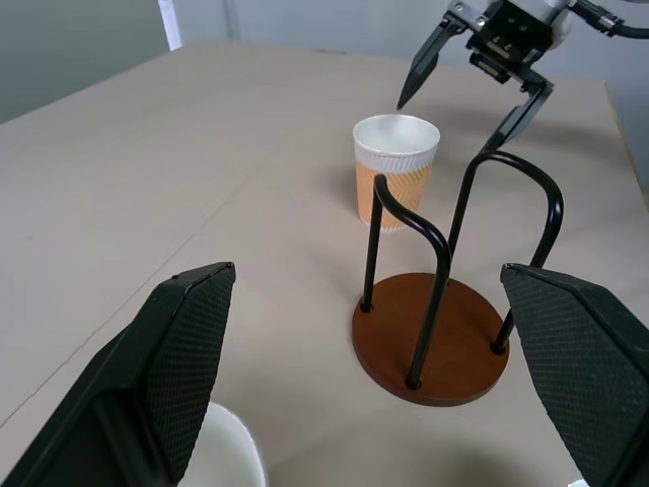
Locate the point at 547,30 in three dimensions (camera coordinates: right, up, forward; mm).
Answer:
(153, 148, 272)

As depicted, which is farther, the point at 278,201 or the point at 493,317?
the point at 278,201

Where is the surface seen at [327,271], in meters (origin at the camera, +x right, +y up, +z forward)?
(0.001, -0.022, 0.325)

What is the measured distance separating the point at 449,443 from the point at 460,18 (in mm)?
292

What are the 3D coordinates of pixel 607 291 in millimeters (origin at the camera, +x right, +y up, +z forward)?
(55, -9, 77)

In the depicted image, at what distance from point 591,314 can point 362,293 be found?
0.238 m

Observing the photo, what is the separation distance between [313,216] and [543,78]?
21.7cm

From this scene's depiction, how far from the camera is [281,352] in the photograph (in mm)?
272

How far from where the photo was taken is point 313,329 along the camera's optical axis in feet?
0.934

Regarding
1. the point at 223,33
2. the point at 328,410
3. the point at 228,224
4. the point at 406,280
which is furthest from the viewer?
the point at 223,33

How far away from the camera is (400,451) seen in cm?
22.2

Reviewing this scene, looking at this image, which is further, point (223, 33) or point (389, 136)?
point (223, 33)

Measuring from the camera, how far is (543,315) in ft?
0.282

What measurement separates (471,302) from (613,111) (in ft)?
1.419

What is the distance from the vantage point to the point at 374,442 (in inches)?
8.92

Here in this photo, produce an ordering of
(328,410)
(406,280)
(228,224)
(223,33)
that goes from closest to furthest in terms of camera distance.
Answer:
(328,410) → (406,280) → (228,224) → (223,33)

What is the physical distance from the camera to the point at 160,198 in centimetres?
40.9

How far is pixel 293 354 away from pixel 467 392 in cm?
11.3

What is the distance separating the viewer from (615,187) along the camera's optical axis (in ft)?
1.317

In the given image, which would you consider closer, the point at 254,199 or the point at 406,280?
the point at 406,280

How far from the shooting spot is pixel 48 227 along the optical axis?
38.1 centimetres

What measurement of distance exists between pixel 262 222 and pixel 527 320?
30.3cm

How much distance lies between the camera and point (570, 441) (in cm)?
7.6
